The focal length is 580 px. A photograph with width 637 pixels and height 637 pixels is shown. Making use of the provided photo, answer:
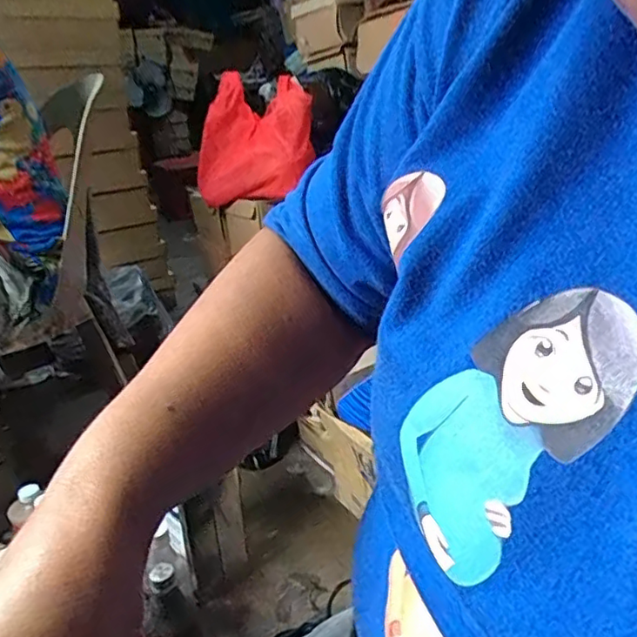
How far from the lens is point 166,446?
25.0 centimetres

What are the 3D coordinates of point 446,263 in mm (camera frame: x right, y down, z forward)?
(43, -19, 196)

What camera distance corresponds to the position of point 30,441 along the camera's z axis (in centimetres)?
134.2

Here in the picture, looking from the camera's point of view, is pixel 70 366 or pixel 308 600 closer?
pixel 308 600

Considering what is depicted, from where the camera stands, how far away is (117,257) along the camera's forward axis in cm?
184.3

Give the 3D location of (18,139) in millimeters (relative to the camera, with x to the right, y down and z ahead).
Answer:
(-459, -274, 888)

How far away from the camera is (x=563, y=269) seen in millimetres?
170

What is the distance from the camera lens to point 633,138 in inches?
6.47

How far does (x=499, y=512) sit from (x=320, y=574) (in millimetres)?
849

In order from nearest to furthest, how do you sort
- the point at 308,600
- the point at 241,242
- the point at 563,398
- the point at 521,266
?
the point at 563,398 → the point at 521,266 → the point at 308,600 → the point at 241,242

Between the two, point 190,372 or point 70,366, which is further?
point 70,366

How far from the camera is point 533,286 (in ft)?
0.57

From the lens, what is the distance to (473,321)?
0.18 meters

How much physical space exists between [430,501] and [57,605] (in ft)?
0.44

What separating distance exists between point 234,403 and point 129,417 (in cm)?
5.0

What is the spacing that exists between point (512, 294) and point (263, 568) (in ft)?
2.81

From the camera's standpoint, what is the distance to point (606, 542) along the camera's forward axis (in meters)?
0.14

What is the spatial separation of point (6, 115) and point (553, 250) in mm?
927

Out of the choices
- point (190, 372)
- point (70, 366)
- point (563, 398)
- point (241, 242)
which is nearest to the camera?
point (563, 398)

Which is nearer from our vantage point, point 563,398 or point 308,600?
point 563,398

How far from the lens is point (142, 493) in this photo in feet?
0.78

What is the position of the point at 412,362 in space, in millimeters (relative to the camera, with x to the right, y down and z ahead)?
(31, 14, 191)

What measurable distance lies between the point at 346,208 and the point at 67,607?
20.4cm
